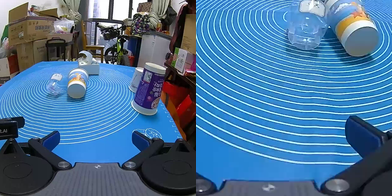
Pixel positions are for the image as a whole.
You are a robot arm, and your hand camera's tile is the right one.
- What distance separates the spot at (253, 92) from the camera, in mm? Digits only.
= 245
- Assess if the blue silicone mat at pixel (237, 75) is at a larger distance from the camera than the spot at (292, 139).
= yep
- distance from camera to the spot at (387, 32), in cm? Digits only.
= 38.6
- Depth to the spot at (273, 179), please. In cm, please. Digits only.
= 17.7
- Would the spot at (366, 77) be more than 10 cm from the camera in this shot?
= yep
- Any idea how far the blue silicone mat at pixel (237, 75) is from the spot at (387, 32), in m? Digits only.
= 0.276
